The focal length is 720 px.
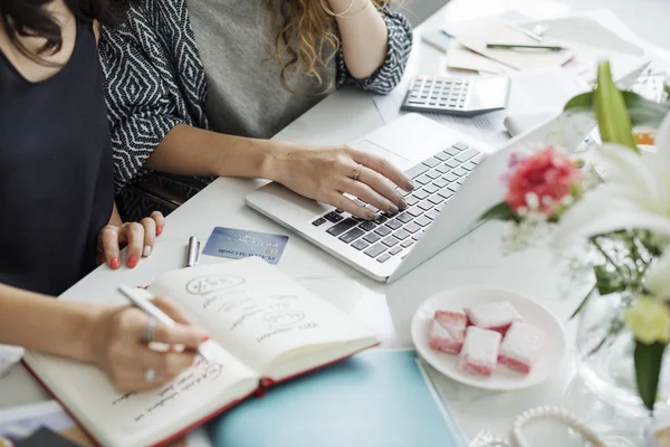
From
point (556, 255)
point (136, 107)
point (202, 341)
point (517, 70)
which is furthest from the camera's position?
point (517, 70)

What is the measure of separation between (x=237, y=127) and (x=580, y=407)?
79cm

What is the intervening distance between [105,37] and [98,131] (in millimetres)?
164

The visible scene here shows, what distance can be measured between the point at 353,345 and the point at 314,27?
2.16 feet

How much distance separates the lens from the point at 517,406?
0.72m

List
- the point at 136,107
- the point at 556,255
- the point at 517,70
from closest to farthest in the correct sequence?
the point at 556,255, the point at 136,107, the point at 517,70

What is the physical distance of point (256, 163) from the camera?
105cm

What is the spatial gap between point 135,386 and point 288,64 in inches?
27.7

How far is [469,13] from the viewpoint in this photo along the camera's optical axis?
1538 millimetres

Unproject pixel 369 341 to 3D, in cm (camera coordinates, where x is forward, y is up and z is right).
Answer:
(75, -12, 4)

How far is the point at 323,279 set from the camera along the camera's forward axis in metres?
0.88

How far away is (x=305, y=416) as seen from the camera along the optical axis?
68cm

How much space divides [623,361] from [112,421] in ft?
1.52

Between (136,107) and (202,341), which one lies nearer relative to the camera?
(202,341)

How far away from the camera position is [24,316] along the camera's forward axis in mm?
733

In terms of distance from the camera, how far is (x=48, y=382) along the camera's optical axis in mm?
699

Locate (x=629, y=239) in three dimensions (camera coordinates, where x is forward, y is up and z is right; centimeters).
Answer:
(55, -1, 23)

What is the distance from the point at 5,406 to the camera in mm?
694

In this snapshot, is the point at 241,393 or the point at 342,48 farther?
the point at 342,48

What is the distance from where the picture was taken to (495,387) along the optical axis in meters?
0.71

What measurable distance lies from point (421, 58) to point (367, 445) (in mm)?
918

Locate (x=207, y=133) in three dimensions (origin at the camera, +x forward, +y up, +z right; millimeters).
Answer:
(1146, 143, -203)
